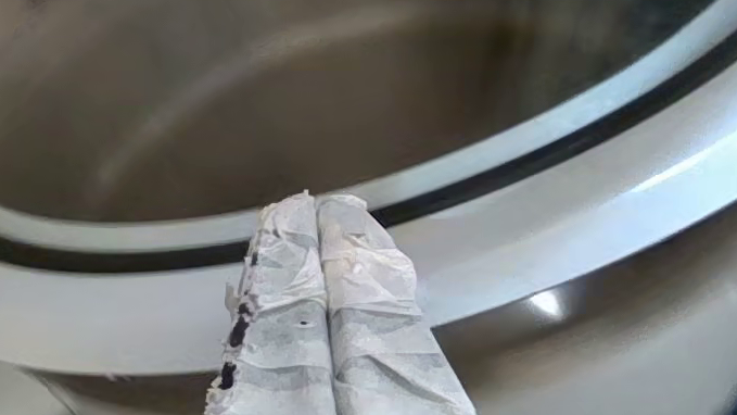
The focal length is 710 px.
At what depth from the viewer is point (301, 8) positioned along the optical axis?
1.328ft

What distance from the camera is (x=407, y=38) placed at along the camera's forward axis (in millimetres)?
402

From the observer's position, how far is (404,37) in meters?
0.403

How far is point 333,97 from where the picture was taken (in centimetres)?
39.8

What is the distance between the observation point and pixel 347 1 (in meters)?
0.406
